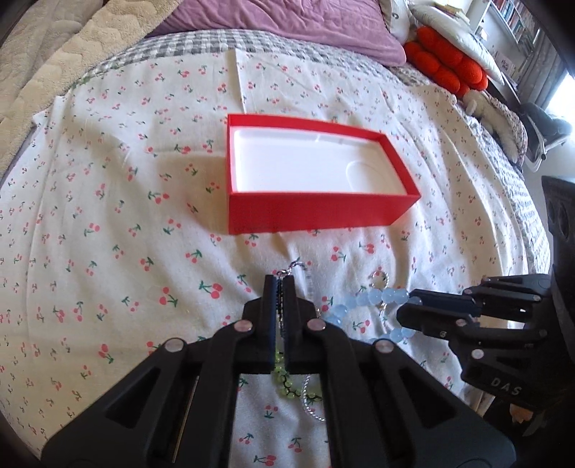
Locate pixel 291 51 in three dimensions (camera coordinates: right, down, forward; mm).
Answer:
(26, -331, 321)

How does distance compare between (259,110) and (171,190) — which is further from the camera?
(259,110)

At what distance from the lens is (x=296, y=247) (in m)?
0.185

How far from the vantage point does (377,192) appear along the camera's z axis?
0.645 feet

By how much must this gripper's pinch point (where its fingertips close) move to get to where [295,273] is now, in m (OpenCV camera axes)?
(0.014, 0.003, 0.046)

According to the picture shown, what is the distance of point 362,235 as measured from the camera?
208mm

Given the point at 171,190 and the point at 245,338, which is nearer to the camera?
the point at 245,338

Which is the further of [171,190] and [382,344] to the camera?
[171,190]

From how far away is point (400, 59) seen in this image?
1.617 ft

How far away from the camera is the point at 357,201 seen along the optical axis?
0.548 ft

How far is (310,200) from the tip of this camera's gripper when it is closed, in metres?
0.063

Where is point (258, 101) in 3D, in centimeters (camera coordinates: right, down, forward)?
(-2.7, -17.2, 26.8)

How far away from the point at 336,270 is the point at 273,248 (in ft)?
0.188

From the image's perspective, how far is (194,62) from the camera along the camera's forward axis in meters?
0.241

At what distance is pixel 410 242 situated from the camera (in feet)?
0.686

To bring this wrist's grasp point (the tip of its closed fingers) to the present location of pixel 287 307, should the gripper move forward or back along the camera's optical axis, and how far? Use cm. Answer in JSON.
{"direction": "back", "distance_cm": 4.3}

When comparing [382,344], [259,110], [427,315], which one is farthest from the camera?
[259,110]

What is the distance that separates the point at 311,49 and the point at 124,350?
55.1cm

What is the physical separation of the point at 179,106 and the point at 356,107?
0.869 feet

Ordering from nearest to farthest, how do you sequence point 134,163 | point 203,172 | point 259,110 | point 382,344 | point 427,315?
point 382,344
point 427,315
point 134,163
point 203,172
point 259,110

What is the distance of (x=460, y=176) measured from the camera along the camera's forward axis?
295mm

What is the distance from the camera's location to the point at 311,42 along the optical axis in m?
0.423

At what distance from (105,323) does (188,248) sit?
0.313 feet

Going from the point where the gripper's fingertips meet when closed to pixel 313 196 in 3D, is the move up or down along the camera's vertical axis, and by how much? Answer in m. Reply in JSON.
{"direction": "up", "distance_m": 0.056}

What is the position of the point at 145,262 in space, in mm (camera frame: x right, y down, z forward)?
(-102, 27, 147)

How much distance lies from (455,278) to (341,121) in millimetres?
264

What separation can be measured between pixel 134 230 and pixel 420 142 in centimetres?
43.1
